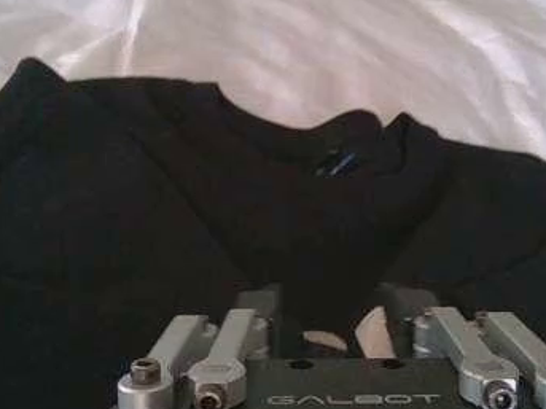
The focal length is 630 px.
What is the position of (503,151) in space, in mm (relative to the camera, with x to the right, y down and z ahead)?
(171, -39, 459)

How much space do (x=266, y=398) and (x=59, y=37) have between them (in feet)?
1.35

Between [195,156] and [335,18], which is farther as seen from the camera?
[335,18]

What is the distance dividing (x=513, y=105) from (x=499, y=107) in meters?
0.02

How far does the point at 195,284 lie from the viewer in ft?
0.91

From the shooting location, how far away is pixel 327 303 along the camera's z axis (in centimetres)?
30.1

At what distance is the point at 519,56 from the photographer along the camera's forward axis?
0.66 metres

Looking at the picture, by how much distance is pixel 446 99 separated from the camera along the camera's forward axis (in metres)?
0.54

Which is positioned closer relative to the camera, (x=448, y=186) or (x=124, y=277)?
(x=124, y=277)

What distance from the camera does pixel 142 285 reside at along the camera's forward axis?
10.72 inches

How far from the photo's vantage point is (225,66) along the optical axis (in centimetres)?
49.8

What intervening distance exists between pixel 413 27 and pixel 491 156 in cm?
29.6

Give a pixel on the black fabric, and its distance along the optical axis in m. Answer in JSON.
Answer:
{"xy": [29, 250], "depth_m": 0.273}

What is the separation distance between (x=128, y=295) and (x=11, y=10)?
350 millimetres

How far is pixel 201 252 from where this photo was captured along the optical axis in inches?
11.51

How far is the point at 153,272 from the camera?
0.28 m

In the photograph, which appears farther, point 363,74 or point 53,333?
point 363,74

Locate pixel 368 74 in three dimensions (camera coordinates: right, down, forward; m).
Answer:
(0.085, -0.116, 0.549)
